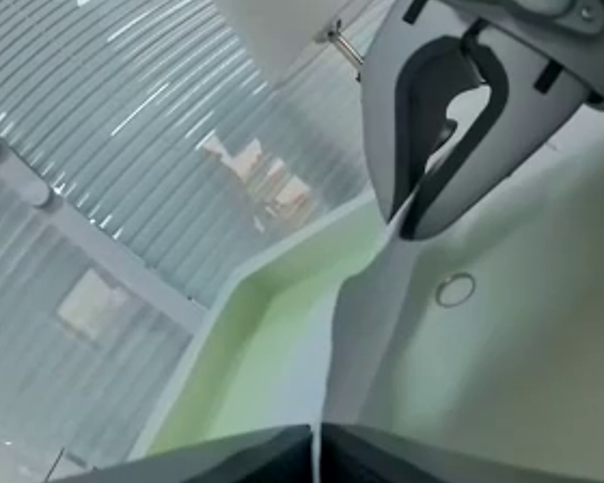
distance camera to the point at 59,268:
0.352 meters
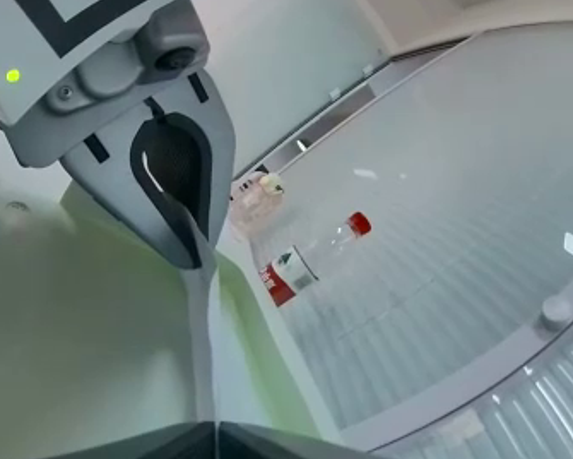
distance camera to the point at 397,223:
0.513 meters
